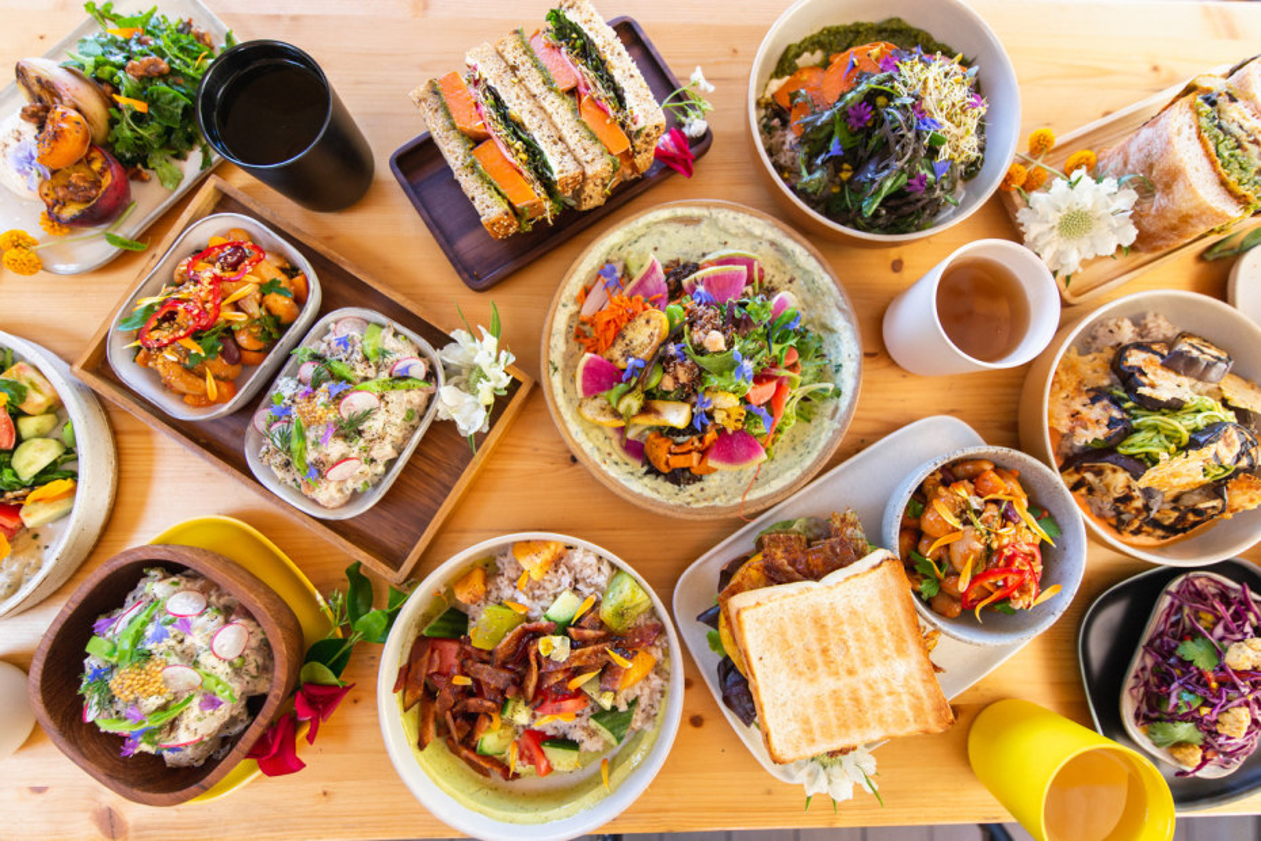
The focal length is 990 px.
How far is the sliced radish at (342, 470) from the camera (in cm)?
69.2
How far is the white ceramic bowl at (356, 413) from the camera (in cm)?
71.2
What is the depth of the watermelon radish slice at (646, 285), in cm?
71.6
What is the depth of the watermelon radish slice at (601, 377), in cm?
70.7
